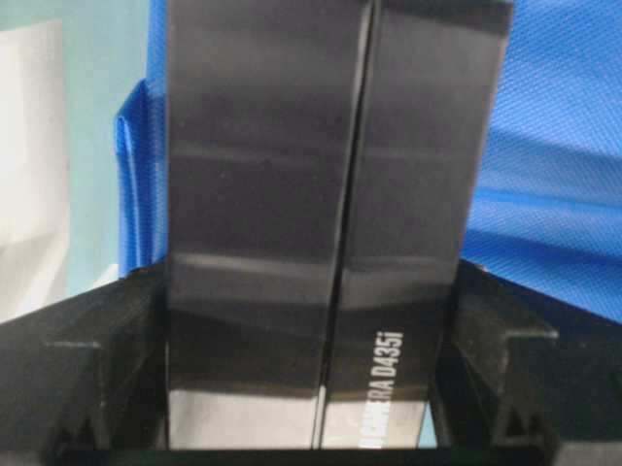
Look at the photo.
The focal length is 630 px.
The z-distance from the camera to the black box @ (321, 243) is 0.107 meters.
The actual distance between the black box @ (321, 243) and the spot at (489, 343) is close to 0.032 meters.
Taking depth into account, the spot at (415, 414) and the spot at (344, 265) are 0.033 meters apart.
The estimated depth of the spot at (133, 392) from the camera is 0.121 meters.
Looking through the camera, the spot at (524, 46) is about 0.174 meters away.
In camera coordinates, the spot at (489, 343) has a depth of 0.102 meters.
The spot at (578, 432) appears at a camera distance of 0.078 meters.
